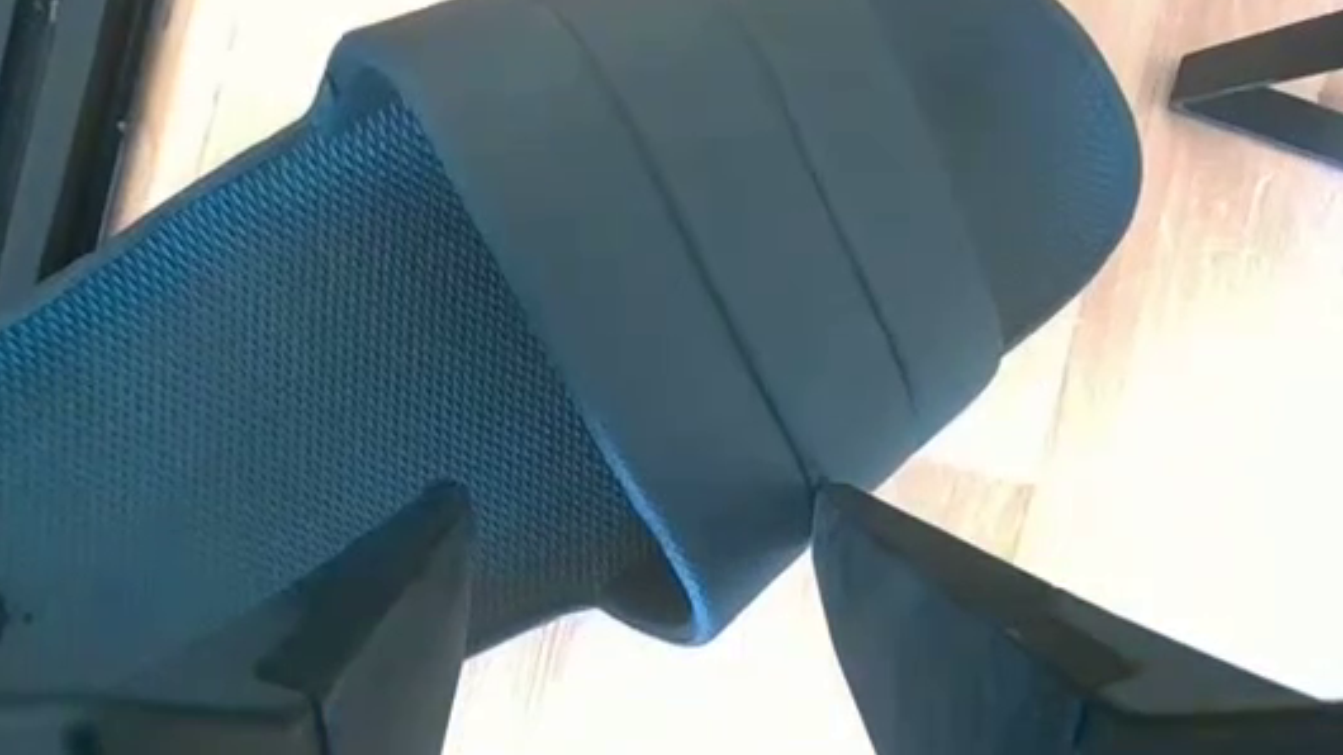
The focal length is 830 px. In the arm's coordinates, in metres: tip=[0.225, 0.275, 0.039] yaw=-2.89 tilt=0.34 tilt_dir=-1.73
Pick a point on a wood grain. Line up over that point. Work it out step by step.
Wood grain: at (1161, 464)
Where the gripper would land: (669, 525)
Gap right in the image ~ 0.135 m
Gap up in the image ~ -0.005 m, after correcting for the viewing angle (in raw pixels, the point is above the landing spot)
Image right, in the arm's axes = (cos(yaw), sin(yaw)) = (cos(-2.89), sin(-2.89)) = (-0.969, -0.249)
Image up, in the arm's axes = (-sin(yaw), cos(yaw)) = (0.249, -0.969)
Move = gap right * image right + gap up * image up = 0.135 * (-0.969, -0.249) + (-0.005) * (0.249, -0.969) = (-0.132, -0.029) m
Goal = tip + move = (0.225, 0.275) + (-0.132, -0.029) = (0.093, 0.246) m
Length of the move = sqrt((-0.132)**2 + (-0.029)**2) = 0.135 m
Lined up before moving (within 0.02 m)? 0.135 >= 0.02, so no
